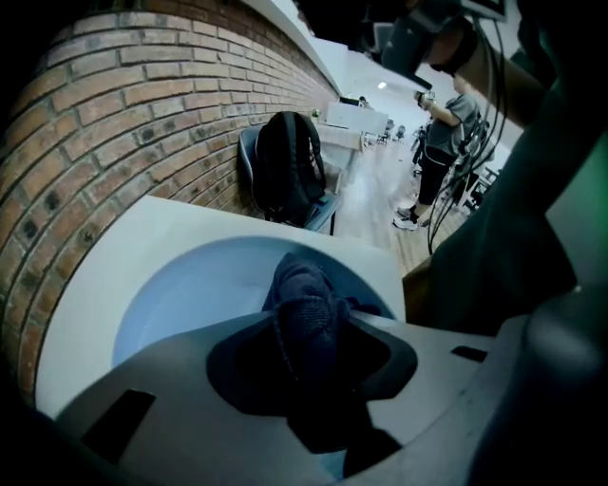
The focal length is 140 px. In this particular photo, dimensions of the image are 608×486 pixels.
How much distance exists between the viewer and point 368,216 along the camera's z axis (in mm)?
1519

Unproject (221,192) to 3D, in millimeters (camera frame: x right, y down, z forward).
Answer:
(-390, -231, 560)

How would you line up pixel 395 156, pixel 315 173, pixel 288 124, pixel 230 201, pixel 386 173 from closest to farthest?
pixel 288 124 < pixel 230 201 < pixel 315 173 < pixel 386 173 < pixel 395 156

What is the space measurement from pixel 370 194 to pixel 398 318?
204.7 cm

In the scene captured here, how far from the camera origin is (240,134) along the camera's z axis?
0.533 m

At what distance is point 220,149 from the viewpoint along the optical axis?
47.1 cm

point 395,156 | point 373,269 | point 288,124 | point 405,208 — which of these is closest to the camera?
point 373,269

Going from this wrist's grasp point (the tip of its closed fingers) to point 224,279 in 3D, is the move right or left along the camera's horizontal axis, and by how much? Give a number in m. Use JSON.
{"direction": "left", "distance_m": 0.099}

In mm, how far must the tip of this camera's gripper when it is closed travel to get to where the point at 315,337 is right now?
30

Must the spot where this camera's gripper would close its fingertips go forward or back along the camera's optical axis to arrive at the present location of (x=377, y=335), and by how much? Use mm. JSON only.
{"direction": "back", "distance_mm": 40}

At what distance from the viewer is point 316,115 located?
4.134 ft

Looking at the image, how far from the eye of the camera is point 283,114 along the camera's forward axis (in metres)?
0.462

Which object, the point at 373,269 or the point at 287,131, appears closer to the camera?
the point at 373,269

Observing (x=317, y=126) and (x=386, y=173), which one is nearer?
(x=317, y=126)

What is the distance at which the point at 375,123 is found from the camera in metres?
1.115

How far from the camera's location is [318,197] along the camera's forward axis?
81.1 centimetres

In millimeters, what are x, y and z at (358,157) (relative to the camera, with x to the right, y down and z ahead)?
(488, -874, 1274)

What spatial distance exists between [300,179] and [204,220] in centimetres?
61.8

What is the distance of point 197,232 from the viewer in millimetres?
182

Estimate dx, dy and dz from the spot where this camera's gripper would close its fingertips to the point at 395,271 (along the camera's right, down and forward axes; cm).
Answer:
(10.0, -1.9, 5.4)

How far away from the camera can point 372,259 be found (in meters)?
0.173

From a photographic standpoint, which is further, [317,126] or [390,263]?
[317,126]

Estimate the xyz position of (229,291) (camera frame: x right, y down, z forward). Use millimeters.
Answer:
(-84, 50, 134)

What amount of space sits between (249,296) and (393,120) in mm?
5375

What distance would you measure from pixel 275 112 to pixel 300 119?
353mm

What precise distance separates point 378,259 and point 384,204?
74.15 inches

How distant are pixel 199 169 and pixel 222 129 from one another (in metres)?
0.201
